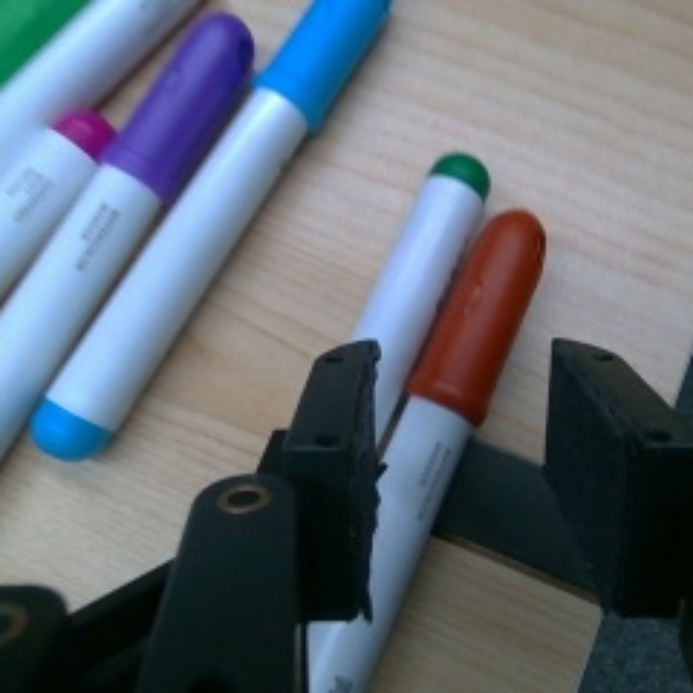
The red cap at (463,356), length end to end? Answer in cm. Number only.
4.7

I'm curious how wide the red cap at (463,356) is. Answer in cm. Number only.
1.7

How far is the red cap at (463,356) from me, looking through this camera? Answer in cm. Number only.
13.1

Depth reading at the marker at (93,394)? Answer in cm. Number only.
12.6

Now find how far the red cap at (463,356) is from the marker at (93,394). Answer in cm. Number only.
7.5

